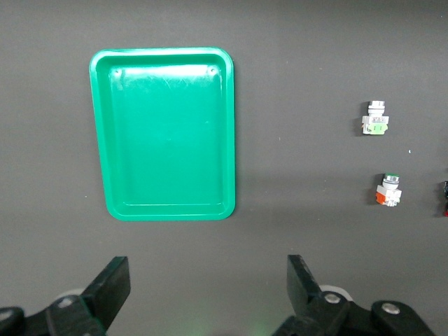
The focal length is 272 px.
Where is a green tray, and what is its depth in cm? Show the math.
Location: (161, 133)
Edges: (161, 48), (165, 220)
Apparent size = √((165 − 161)² + (220 − 48)²) = 172 px
Physical size ≈ 33.5 cm
Depth = focal length × physical size ÷ apparent size = 272 × 33.5 ÷ 172 = 53.0 cm
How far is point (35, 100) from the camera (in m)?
0.54
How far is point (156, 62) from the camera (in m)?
0.51
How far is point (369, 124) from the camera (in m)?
0.52
